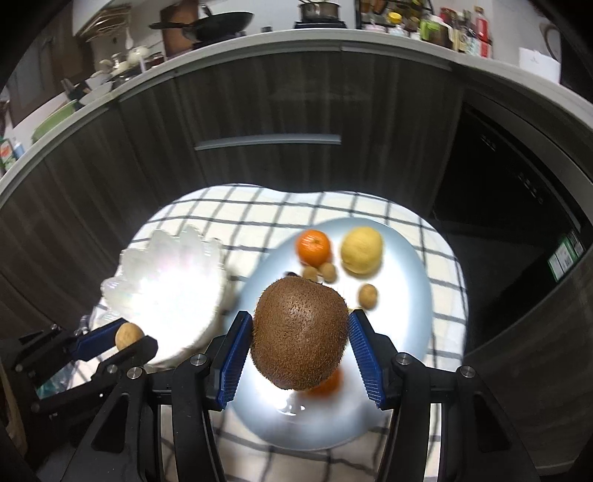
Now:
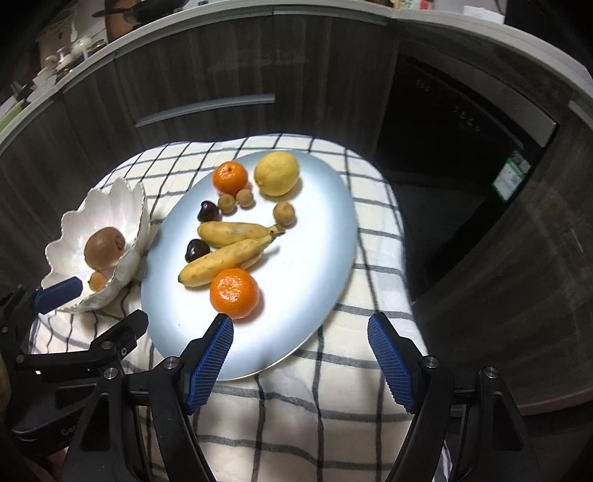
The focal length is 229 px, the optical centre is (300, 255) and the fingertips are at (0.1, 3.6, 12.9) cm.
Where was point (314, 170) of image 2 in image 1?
[394, 247]
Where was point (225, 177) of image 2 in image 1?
[311, 249]
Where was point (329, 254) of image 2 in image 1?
[408, 342]
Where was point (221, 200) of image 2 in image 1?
[305, 272]
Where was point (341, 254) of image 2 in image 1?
[418, 343]
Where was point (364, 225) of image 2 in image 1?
[436, 308]
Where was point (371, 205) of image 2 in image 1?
[444, 286]
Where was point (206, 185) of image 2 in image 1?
[288, 250]
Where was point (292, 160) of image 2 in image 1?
[379, 240]
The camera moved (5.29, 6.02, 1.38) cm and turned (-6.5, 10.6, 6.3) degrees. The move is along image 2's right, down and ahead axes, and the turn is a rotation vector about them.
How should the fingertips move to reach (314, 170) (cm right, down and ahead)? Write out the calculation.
Match in image 1: (394, 247)
Lens distortion: too large to triangulate
Depth by eye ≈ 30.5 cm
Right of the camera ≈ 1.9 cm
Down from the camera ≈ -11.9 cm
From the fingertips = (right, down, depth) − fingertips = (1.9, -11.9, 30.5) − (0.1, 3.6, 12.9) = (1.8, -15.5, 17.6) cm
Is that point where the fingertips would close? no
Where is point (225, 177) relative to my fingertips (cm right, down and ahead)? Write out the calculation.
Match in image 1: (311, 249)
Lens distortion: too large to triangulate
Depth by eye ≈ 26.4 cm
Right of the camera ≈ -9.3 cm
Down from the camera ≈ -9.8 cm
From the fingertips = (right, down, depth) − fingertips = (-9.3, -9.8, 26.4) − (0.1, 3.6, 12.9) = (-9.4, -13.4, 13.5) cm
Is that point where the fingertips would close? no
